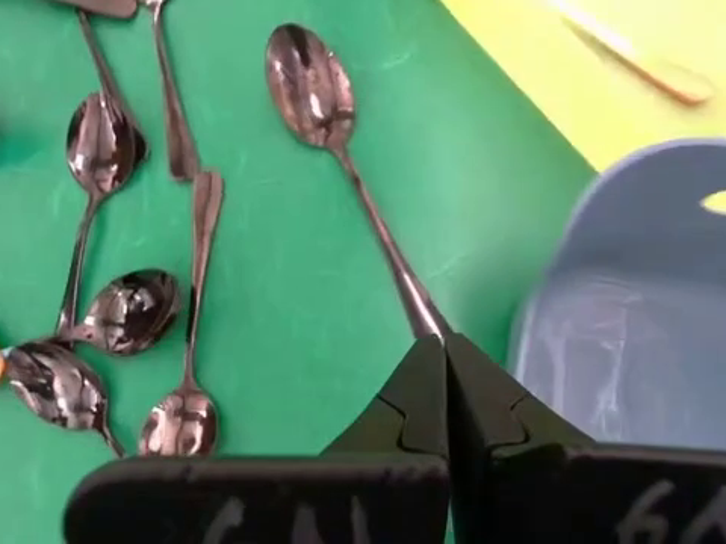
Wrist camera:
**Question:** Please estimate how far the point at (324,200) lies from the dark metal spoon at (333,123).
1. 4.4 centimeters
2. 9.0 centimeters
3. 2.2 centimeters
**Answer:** 1.

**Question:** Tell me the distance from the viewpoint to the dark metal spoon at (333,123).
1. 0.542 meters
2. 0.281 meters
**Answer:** 2.

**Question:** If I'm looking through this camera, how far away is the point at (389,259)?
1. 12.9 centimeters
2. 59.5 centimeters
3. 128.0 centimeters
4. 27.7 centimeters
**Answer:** 4.

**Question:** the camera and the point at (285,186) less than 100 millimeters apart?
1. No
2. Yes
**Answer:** 1.

